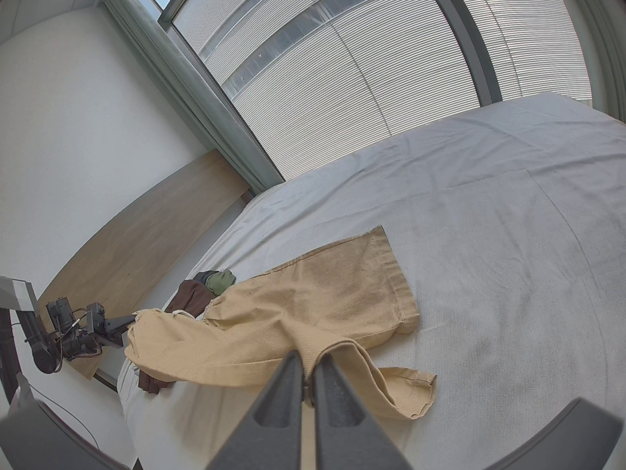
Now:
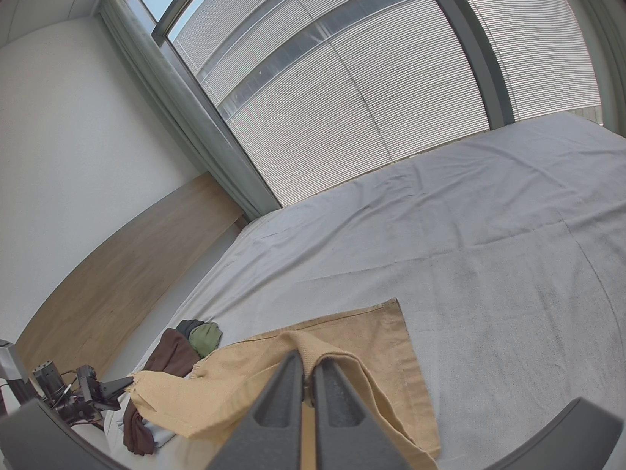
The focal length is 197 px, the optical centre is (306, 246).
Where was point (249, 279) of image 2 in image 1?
[258, 236]
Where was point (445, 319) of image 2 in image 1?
[419, 234]
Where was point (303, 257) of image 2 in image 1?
[306, 212]
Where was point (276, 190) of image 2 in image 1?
[280, 166]
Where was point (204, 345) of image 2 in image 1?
[220, 285]
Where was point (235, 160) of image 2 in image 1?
[241, 136]
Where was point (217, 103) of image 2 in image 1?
[221, 84]
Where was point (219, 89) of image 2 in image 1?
[220, 70]
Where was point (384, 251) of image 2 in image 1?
[374, 198]
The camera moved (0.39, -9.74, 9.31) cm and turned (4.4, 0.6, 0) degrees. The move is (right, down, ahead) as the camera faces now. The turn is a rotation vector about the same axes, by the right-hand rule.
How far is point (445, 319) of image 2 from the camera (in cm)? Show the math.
Same point in image 1: (419, 234)
Lens distortion: too large to triangulate
Estimated depth ≈ 23.1 cm
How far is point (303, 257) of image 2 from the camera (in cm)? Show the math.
Same point in image 1: (306, 212)
Lens distortion: small
Without the rotation = (306, 212) rotated by (-4.4, -0.6, 0) degrees = (304, 227)
Shift in y = 227 - 257 = -30 px
Pixels from centre = 227 - 246 = -19 px
Depth = (focal length * move down - pixels from centre * move ahead) / shift = (197 * (-9.74) - (-19) * 9.31) / (-30) = (-1918.78 - (-176.89)) / (-30) = -1741.89 / (-30) = 58.1 cm
